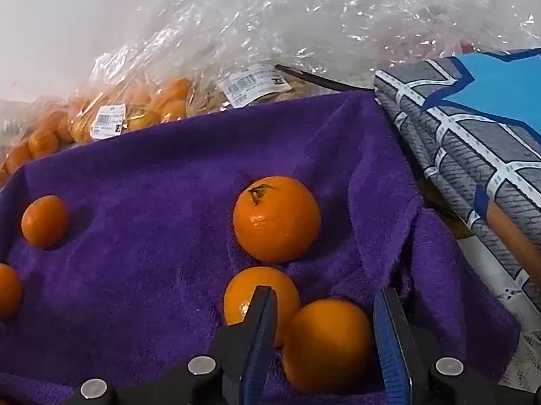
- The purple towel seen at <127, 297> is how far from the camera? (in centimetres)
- Looks like 17.3 centimeters.
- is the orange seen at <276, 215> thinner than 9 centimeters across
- yep
